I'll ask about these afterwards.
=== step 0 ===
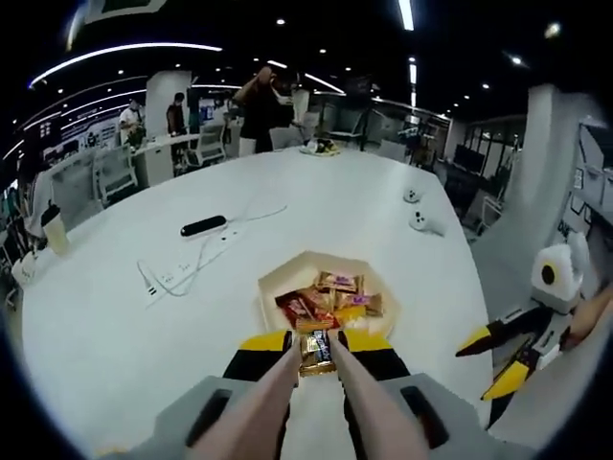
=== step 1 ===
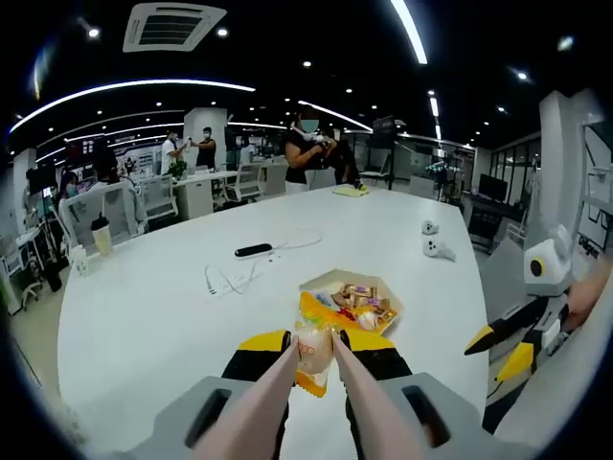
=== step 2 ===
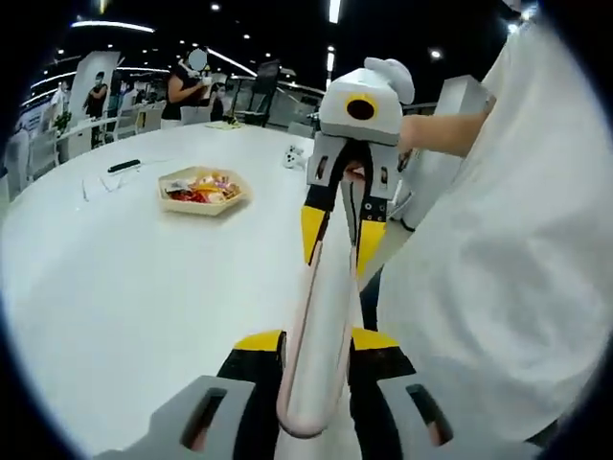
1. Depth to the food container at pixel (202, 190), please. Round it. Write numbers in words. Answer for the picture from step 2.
Thirty-five centimetres.
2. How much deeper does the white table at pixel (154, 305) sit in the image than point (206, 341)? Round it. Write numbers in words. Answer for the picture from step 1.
Five centimetres.
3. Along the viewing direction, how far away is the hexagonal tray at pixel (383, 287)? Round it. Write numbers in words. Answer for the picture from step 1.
Forty-two centimetres.
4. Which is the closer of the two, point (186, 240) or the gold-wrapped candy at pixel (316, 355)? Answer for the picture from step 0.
The gold-wrapped candy at pixel (316, 355).
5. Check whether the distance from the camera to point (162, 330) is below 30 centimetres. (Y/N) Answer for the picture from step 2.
Y.
